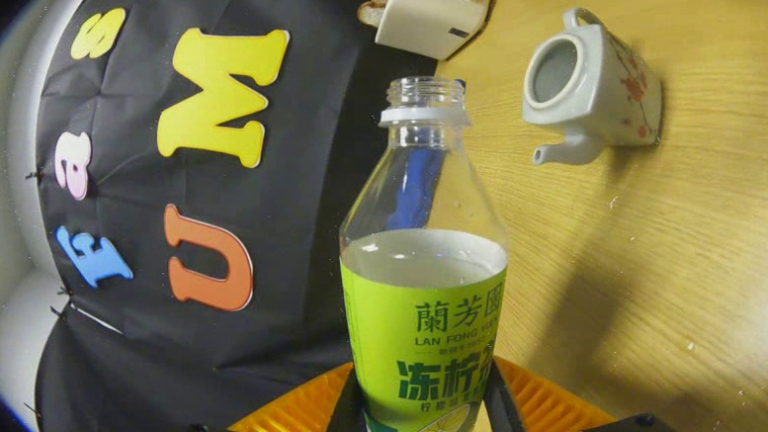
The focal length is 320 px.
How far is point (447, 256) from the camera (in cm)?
9.1
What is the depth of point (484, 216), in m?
0.10
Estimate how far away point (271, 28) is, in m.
0.46
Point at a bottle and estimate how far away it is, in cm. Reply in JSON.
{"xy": [420, 231], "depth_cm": 9.1}
